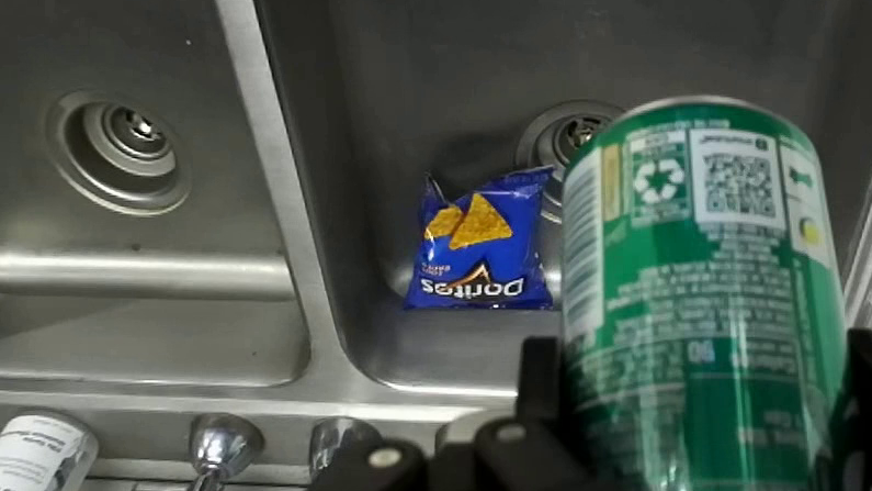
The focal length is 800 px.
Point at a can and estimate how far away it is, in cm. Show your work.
Position in the image: (704, 322)
Edges: (563, 328), (844, 322)
Size in pixels = sqrt((844 - 563)^2 + (328 - 322)^2) = 281 px
True size ≈ 5.2 cm
Depth = focal length * true size / size in pixels = 800 * 5.2 / 281 = 14.8 cm
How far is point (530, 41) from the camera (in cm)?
55.1
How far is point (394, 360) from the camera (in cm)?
62.8
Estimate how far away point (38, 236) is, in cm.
66.8
